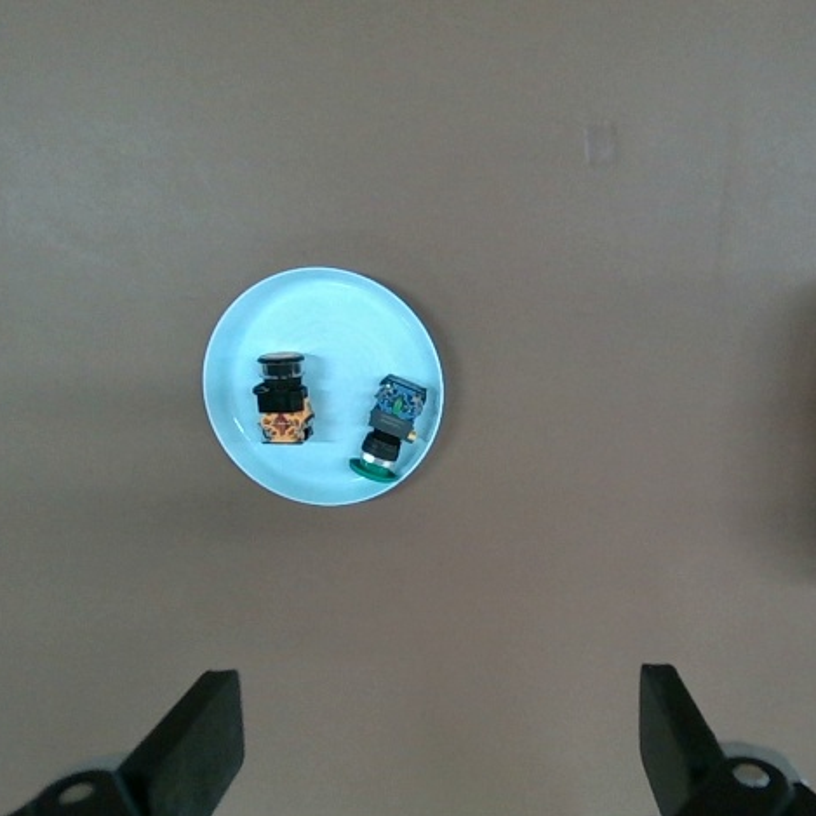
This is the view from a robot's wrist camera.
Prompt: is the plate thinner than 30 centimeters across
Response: yes

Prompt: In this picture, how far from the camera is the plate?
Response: Somewhere near 52.2 centimeters.

